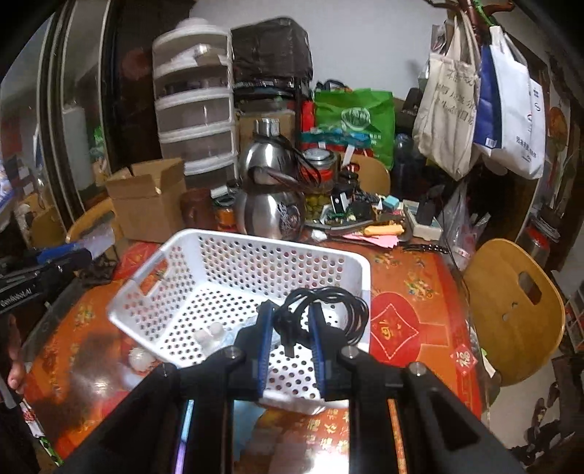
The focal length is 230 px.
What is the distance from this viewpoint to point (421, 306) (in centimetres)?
36.9

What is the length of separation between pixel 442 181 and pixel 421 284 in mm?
551

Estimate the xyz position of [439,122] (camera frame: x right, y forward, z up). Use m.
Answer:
(0.466, 0.493, 0.396)

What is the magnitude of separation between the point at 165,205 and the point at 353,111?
837 mm

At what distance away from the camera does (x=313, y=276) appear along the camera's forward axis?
33.8 centimetres

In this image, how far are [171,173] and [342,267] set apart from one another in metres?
0.435

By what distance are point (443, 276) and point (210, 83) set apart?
77.8 centimetres

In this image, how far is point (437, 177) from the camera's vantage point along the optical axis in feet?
2.499

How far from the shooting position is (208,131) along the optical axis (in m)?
0.506

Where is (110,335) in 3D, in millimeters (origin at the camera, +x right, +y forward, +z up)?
(-338, 301, -162)

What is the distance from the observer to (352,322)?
134 mm

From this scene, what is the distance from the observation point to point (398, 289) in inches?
16.05

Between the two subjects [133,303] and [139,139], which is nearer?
[133,303]

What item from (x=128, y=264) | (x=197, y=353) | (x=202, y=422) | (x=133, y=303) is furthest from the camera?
(x=128, y=264)

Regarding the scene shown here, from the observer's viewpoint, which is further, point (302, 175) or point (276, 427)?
point (302, 175)

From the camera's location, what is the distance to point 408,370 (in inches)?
2.46

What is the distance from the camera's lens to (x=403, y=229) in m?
0.543
